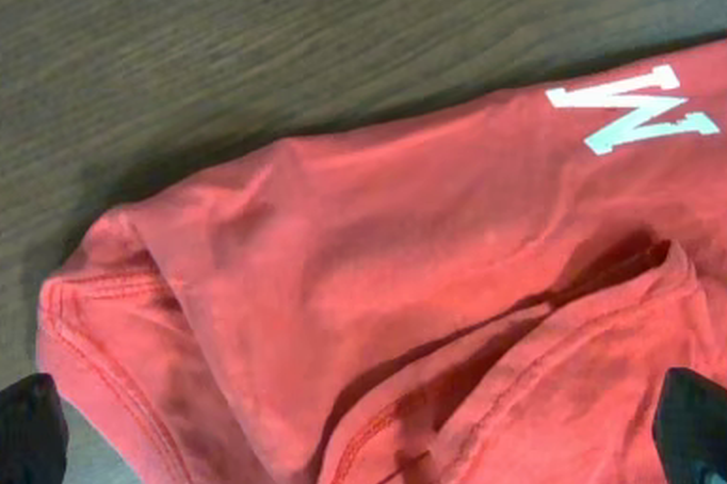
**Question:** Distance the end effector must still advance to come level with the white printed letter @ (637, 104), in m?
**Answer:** roughly 0.12 m

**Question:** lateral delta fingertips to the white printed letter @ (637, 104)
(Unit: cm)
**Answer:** 9 cm right

